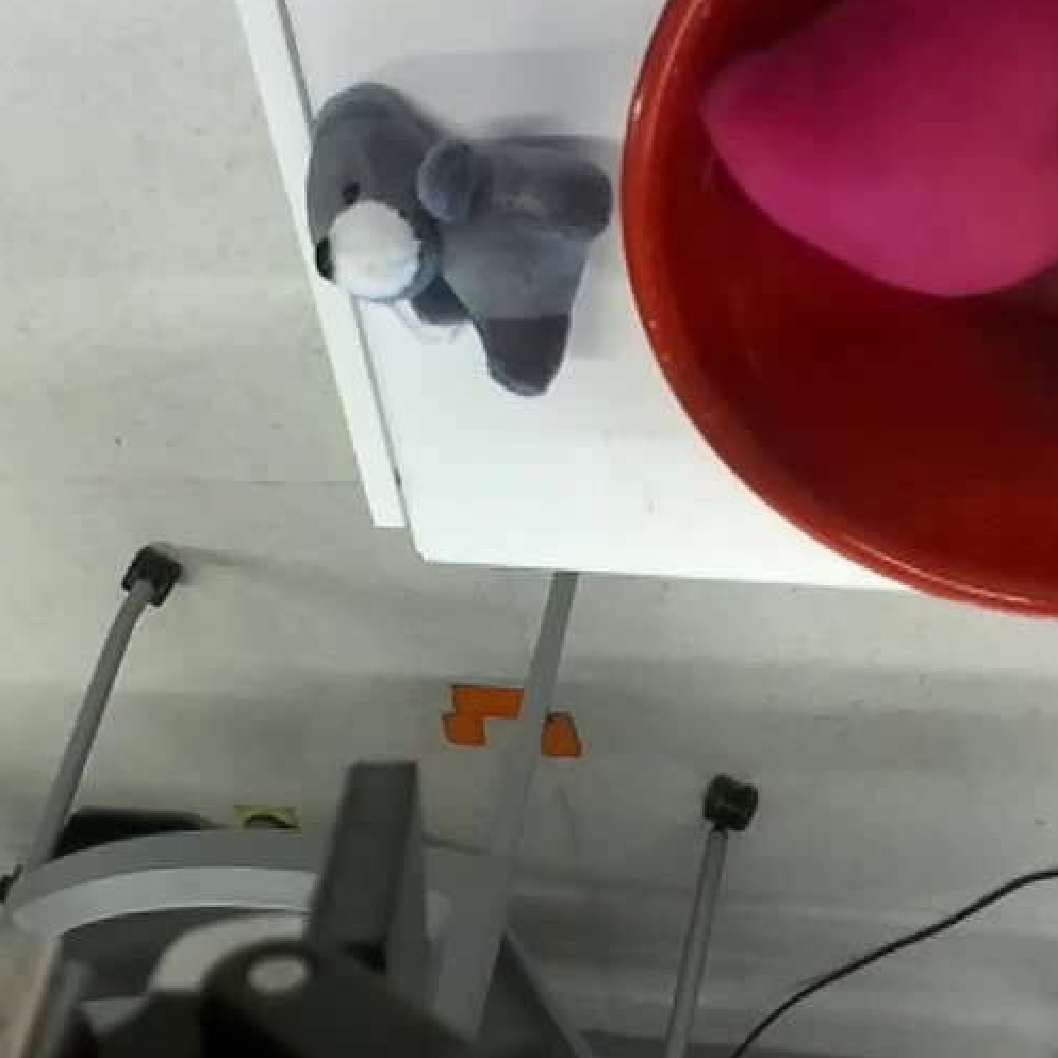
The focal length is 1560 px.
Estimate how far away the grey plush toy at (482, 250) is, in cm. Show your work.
Real size: about 5.5 cm
Edges: (308, 189), (579, 285)
Size in the image = sqrt((579 - 308)^2 + (285 - 189)^2) = 288 px
Distance = focal length * real size / size in the image = 1560 * 5.5 / 288 = 29.8 cm
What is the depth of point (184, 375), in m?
1.446
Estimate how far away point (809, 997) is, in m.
1.816
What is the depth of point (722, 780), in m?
1.584
